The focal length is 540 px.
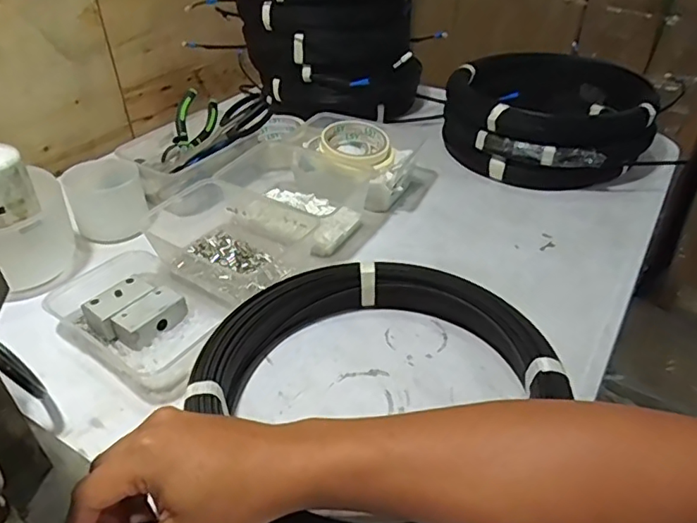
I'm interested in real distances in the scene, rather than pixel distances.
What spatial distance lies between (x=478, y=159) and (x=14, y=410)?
2.016 feet

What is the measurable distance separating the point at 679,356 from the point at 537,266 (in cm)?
106.4

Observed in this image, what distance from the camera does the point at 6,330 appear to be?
0.527 metres

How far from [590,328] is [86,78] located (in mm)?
855

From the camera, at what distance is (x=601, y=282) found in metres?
0.574

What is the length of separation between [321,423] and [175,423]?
87 mm

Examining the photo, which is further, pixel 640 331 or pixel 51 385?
pixel 640 331

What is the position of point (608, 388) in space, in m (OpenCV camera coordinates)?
(0.642, 0.312, 1.331)

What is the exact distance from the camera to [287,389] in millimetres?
480

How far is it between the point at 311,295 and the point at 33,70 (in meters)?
0.626

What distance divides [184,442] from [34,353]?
0.970ft

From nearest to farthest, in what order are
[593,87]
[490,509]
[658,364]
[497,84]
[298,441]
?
1. [490,509]
2. [298,441]
3. [593,87]
4. [497,84]
5. [658,364]

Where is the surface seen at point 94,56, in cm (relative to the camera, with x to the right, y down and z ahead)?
(-42.3, -34.0, 89.5)

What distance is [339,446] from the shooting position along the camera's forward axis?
1.011ft

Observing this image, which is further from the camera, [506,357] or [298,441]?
[506,357]

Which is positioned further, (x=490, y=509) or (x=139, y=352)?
(x=139, y=352)

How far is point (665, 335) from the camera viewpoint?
57.53 inches

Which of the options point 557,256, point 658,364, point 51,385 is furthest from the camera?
point 658,364

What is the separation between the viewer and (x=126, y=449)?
0.303m

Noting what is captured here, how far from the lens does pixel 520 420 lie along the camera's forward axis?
31.3 centimetres

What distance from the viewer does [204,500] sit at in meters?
0.292

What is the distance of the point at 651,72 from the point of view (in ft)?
4.726

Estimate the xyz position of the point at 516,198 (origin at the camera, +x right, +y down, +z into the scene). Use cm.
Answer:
(22.5, -8.4, 72.1)
